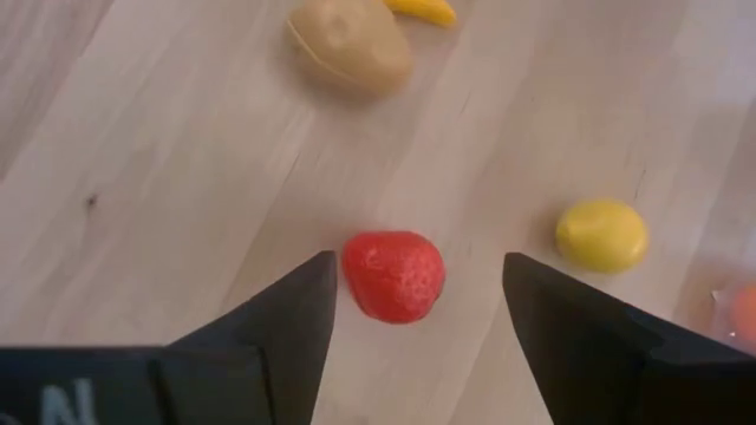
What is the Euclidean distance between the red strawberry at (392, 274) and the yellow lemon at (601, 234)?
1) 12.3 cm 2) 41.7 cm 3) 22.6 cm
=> 1
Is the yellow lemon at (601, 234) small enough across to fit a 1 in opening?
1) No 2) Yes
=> 1
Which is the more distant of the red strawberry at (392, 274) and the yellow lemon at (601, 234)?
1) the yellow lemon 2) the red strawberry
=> 1
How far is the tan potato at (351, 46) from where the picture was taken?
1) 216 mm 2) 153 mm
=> 2
